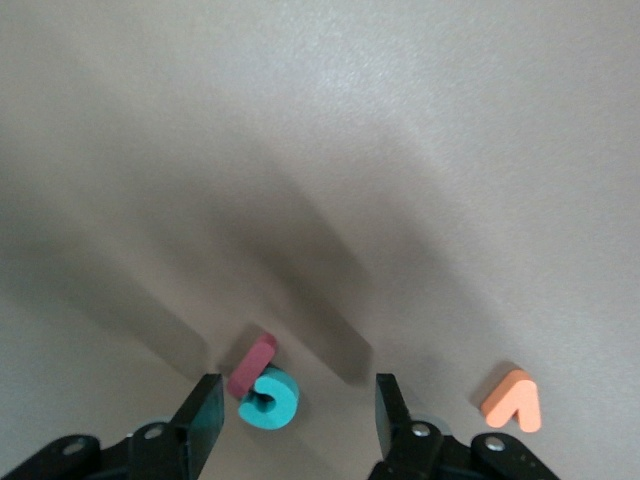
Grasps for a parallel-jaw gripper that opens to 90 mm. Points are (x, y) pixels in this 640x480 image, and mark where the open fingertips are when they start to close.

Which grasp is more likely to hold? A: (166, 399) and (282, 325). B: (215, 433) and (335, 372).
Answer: B

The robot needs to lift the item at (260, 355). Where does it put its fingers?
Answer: [[209, 426], [329, 360]]

